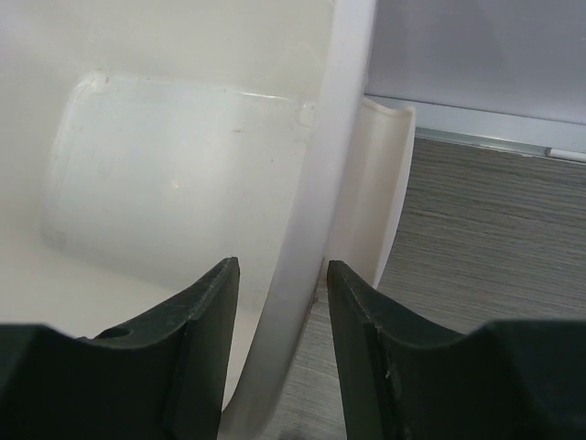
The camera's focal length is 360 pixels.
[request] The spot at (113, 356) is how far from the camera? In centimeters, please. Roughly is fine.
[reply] 5
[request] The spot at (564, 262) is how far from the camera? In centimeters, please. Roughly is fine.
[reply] 25
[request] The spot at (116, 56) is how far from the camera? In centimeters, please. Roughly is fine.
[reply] 31
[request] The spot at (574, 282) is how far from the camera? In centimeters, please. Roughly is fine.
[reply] 25
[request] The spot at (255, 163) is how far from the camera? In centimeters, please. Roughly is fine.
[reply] 31
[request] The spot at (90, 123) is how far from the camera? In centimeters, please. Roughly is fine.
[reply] 35
